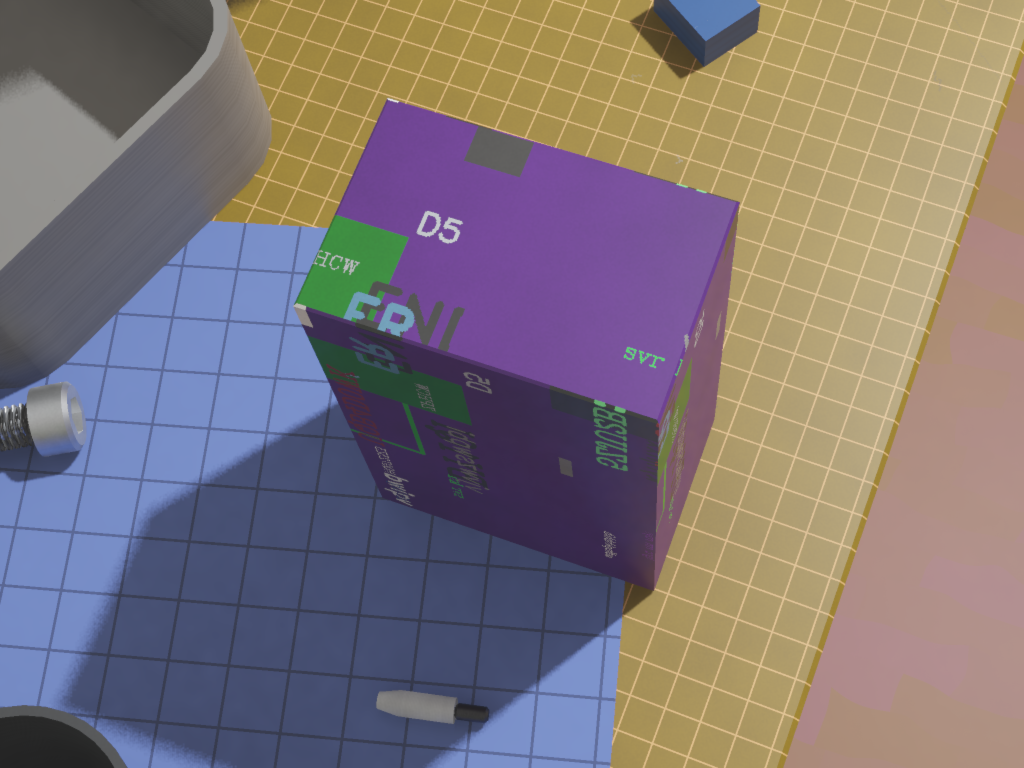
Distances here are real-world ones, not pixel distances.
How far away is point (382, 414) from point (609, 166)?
0.345ft

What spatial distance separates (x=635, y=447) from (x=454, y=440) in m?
0.072

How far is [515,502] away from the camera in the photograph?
0.530 metres

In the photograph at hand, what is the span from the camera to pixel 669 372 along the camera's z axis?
16.58 inches

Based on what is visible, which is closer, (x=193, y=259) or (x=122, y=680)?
(x=122, y=680)

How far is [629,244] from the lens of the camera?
17.12 inches

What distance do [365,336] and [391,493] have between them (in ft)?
0.487

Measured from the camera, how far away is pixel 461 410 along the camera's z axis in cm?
46.5

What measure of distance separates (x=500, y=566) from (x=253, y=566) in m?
0.085

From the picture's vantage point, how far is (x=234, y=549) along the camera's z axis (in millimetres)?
585

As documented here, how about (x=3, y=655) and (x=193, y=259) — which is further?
(x=193, y=259)

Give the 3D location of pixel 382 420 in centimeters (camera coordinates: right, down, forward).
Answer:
(-3.8, 1.1, 50.1)

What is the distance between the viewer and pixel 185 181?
0.602m

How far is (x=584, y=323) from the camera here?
1.403 ft

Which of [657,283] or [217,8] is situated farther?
[217,8]

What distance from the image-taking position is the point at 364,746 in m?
0.557

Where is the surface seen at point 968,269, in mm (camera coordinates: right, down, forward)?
(370, -93, 1371)
